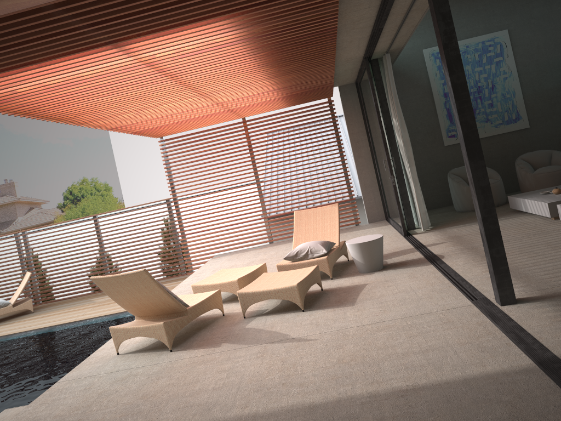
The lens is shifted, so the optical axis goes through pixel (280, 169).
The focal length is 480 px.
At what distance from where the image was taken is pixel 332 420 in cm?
269

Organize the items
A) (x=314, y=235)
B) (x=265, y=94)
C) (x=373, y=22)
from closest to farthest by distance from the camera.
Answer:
(x=373, y=22)
(x=314, y=235)
(x=265, y=94)

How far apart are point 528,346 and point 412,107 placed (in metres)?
7.60

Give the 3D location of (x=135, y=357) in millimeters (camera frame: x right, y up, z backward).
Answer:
(-1389, -1788, -4624)

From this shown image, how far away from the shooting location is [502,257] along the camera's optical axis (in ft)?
12.4

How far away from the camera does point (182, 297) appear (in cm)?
550

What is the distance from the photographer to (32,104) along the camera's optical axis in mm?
5558

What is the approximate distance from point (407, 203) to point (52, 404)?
19.6 ft

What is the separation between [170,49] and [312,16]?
138cm

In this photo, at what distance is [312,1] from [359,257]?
3.15 m

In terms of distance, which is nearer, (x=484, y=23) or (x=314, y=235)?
(x=314, y=235)

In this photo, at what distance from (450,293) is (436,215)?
495 cm

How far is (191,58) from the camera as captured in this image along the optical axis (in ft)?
16.5

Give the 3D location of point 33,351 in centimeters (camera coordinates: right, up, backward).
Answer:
(-354, -261, -694)

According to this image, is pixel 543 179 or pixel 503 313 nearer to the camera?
pixel 503 313

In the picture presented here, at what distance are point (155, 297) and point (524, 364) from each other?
3.22m

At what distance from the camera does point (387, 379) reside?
9.97 ft

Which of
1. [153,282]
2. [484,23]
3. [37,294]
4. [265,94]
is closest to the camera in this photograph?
[153,282]

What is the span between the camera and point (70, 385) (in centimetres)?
424

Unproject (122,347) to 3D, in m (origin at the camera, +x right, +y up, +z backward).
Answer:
(-1.65, -1.85, -5.05)

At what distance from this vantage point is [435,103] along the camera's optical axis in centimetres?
1004

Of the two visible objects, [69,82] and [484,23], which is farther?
[484,23]

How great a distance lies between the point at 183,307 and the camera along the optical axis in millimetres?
4807
